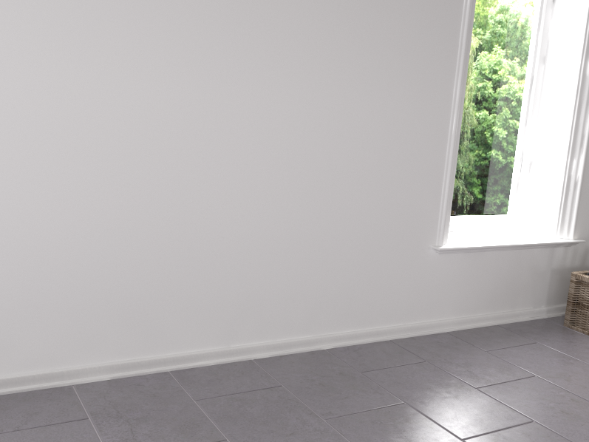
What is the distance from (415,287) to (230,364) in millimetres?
849

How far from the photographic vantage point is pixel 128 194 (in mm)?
2016

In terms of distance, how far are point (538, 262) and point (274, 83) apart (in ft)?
5.23

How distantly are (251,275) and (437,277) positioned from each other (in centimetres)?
87

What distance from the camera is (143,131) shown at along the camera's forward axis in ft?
6.57

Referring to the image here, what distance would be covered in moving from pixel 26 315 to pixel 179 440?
0.60 meters

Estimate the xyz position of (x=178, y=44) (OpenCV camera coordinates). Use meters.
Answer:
(-0.35, -0.54, 2.00)

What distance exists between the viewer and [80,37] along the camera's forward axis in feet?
6.12

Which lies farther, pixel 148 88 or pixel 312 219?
pixel 312 219

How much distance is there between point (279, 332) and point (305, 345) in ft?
0.40

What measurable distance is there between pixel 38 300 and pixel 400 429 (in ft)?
3.68

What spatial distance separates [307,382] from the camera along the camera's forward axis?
2160 millimetres

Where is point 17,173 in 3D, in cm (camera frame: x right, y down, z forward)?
(-77, -13, 185)

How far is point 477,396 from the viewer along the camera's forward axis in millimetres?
2145

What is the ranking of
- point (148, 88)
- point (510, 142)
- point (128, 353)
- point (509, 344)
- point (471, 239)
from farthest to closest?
point (510, 142) > point (471, 239) > point (509, 344) > point (128, 353) > point (148, 88)

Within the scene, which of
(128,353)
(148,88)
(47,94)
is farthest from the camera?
(128,353)

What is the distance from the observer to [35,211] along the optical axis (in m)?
1.89

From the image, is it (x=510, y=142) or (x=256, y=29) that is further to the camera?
(x=510, y=142)

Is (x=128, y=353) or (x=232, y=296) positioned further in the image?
(x=232, y=296)

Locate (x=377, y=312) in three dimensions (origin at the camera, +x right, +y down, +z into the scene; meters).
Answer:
(0.33, 0.36, 2.59)

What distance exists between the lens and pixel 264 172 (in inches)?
87.7

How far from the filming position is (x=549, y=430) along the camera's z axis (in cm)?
194

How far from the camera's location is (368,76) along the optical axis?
2.36 m
